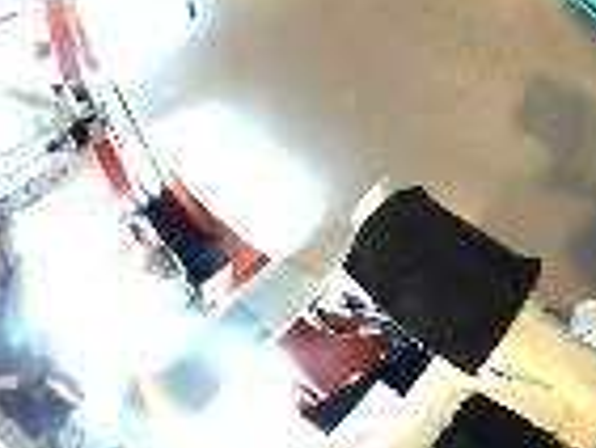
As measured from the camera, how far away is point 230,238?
49.06 inches

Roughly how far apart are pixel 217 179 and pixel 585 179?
0.36 metres

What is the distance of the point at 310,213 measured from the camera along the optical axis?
271 mm

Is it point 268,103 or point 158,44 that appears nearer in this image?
point 268,103

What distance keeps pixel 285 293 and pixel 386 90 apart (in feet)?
1.32

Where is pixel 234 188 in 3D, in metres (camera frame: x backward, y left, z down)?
(-0.362, 0.071, -0.038)

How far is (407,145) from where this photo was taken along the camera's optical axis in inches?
6.06

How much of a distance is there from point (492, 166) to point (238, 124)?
0.21m

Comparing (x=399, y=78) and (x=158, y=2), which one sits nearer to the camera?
(x=399, y=78)

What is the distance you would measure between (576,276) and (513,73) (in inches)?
4.42

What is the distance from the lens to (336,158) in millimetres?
202

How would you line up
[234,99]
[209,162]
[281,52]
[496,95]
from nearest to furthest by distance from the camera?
[496,95] < [281,52] < [234,99] < [209,162]

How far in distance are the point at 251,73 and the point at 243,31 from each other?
0.03 metres

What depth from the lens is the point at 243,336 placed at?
0.46m

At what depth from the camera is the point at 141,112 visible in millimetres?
482

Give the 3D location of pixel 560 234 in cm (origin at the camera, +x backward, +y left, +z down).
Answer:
(-12.0, -12.0, 1.2)

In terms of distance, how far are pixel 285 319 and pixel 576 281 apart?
42.2 centimetres

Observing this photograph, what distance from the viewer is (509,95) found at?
0.10m

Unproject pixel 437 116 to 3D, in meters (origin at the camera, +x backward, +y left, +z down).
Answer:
(-0.130, -0.063, -0.048)

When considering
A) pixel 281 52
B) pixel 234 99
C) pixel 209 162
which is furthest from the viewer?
pixel 209 162

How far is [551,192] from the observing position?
111 mm

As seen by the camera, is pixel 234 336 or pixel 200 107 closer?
pixel 200 107

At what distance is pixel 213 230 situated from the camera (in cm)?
120.0
